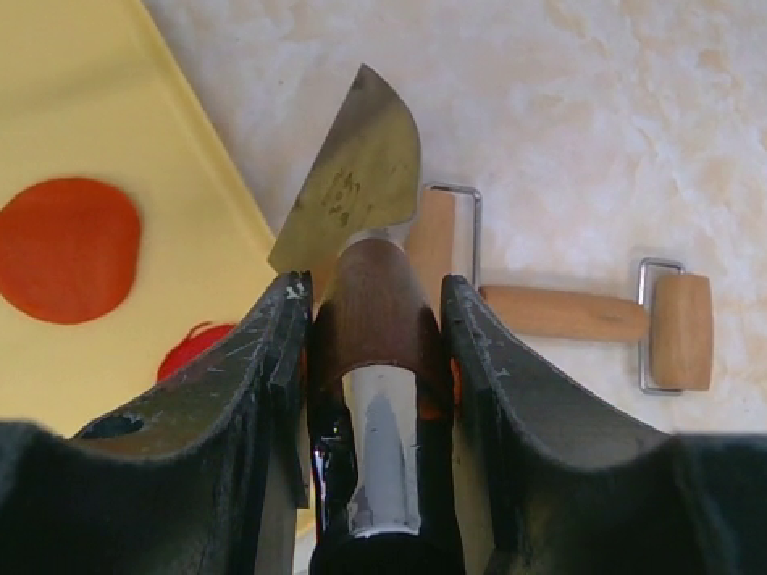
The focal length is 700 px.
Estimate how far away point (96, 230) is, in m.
0.301
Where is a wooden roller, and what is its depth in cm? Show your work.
Pixel: (680, 336)
Edge pixels: (681, 273), (681, 388)
Size in pixels = 388 - 273 = 115 px
Actual size ≈ 6.0 cm
Distance from the camera = focal length * actual size / size in pixels = 700 * 6.0 / 115 = 36.5 cm
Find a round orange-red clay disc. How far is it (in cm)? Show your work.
Pixel: (62, 251)
Edge pixels: (52, 322), (71, 178)
Size in pixels = sqrt((71 - 52)^2 + (322 - 178)^2) = 145 px
Actual size ≈ 6.1 cm
Distance from the camera = focal length * actual size / size in pixels = 700 * 6.1 / 145 = 29.4 cm
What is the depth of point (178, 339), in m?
0.308
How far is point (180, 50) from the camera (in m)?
0.325
